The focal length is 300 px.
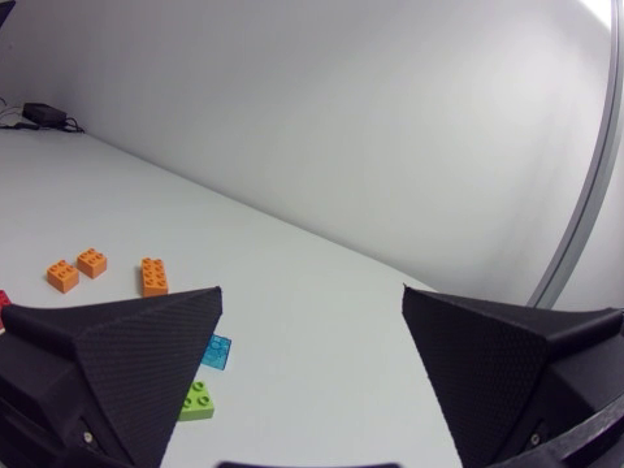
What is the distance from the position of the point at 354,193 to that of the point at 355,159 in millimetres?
90

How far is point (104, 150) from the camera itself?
2.443 feet

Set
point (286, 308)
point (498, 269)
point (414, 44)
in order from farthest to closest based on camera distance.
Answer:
1. point (498, 269)
2. point (414, 44)
3. point (286, 308)

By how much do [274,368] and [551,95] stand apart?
38.88 inches

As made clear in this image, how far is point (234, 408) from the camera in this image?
0.237m

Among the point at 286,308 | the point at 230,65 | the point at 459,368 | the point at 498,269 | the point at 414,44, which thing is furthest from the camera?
the point at 498,269

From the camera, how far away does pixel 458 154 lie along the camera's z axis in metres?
0.703

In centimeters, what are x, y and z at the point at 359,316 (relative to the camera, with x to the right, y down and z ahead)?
(8.0, 14.1, 48.9)

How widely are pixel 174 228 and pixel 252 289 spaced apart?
0.675 feet

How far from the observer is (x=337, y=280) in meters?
0.588

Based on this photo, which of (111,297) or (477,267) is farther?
(477,267)

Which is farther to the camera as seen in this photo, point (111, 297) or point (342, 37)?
point (342, 37)

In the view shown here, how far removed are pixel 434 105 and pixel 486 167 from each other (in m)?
0.223

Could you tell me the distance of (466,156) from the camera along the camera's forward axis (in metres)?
0.702

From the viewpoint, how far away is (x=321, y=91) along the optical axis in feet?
2.313

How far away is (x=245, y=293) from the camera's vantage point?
1.393 ft

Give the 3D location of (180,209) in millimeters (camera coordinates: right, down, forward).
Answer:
(-286, -50, 597)

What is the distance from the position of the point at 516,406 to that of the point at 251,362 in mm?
301

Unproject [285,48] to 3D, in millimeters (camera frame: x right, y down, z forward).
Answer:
(-73, -493, 679)

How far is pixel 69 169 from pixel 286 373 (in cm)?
66.3

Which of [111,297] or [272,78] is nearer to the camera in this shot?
[111,297]

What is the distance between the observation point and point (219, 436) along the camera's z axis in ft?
0.662

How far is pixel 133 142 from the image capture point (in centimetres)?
81.4
